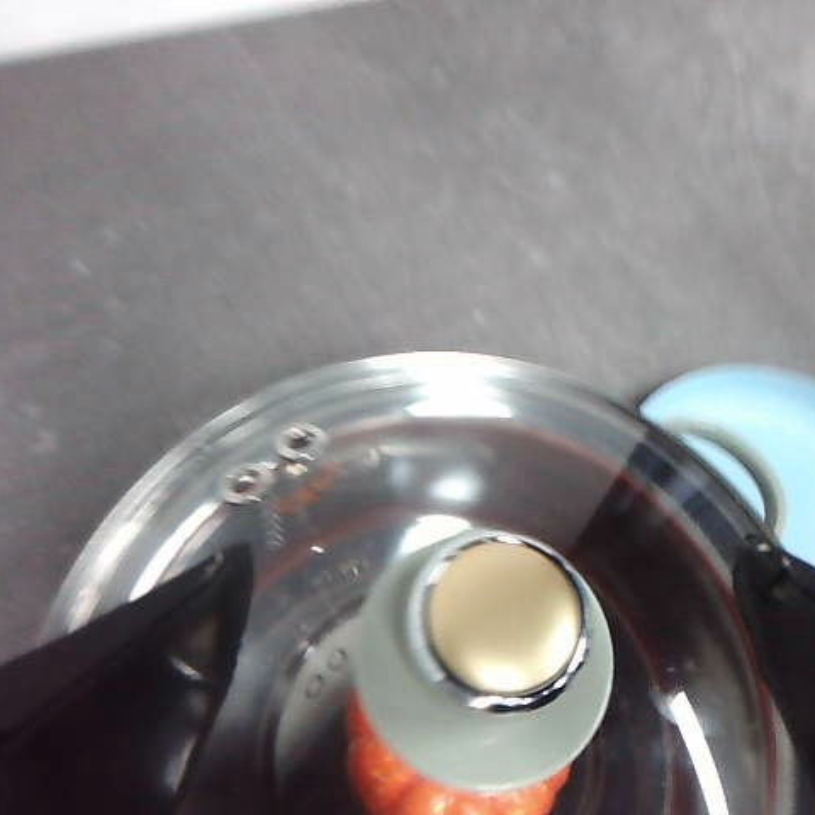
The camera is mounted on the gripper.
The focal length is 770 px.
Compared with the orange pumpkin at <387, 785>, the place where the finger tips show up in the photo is higher.
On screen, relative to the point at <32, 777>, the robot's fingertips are higher.
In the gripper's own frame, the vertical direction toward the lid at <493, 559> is down.
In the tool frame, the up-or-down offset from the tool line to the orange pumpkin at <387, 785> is 9.8 centimeters down.
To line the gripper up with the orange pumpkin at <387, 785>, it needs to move 2.9 centimeters to the left.
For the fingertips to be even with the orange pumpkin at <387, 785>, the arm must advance 4.6 centimeters.
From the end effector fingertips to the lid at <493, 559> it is 6.3 centimeters.
